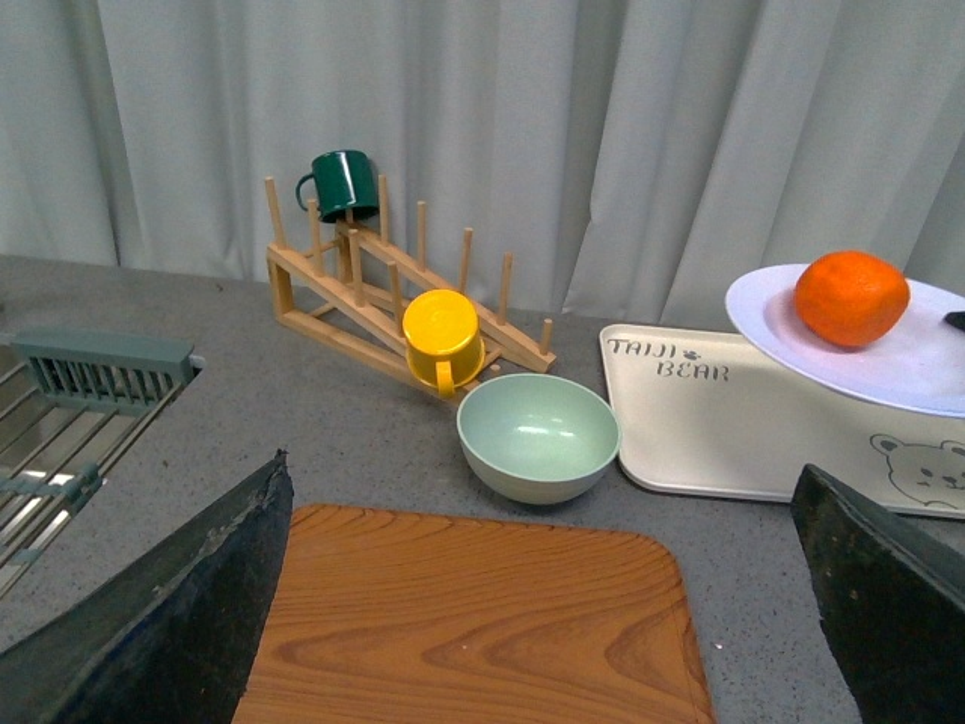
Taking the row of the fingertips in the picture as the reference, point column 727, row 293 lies above it.
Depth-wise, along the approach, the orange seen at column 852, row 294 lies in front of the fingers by 33 centimeters.
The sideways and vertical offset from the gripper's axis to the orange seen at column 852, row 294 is 27 centimeters right and 11 centimeters down.
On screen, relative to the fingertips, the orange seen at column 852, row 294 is higher.
